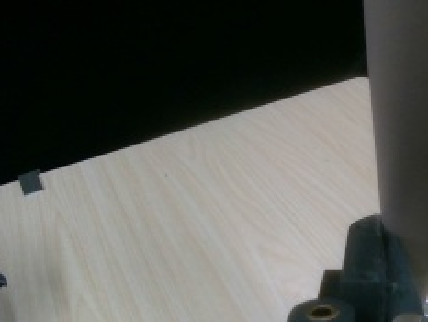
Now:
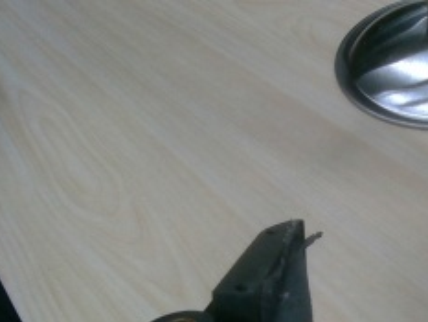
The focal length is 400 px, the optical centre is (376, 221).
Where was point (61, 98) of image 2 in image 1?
[108, 314]
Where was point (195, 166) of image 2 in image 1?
out of view
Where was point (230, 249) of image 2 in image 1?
out of view
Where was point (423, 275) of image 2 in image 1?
out of view
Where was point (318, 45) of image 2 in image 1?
hidden
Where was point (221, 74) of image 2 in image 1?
out of view
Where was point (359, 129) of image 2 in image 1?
out of view
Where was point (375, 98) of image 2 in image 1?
out of view
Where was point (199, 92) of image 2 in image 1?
out of view
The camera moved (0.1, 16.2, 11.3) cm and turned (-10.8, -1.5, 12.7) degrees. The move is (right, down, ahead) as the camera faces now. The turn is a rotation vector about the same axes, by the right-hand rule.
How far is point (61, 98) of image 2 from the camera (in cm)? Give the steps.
In image 1: (108, 314)
Lens distortion: small
With the camera's turn undone = (108, 314) rotated by (10.8, 1.5, -12.7) degrees = (150, 289)
Parallax in y = 289 - 98 = 191 px
Pixels from centre = 289 - 221 = 68 px
Depth = (focal length * move down - pixels from centre * move ahead) / parallax = (400 * 16.2 - 68 * 11.3) / 191 = (6480 - 768.4) / 191 = 5711.6 / 191 = 29.9 cm
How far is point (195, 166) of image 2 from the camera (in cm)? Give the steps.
In image 1: out of view, so can't triangulate
Depth ~ 24.0 cm
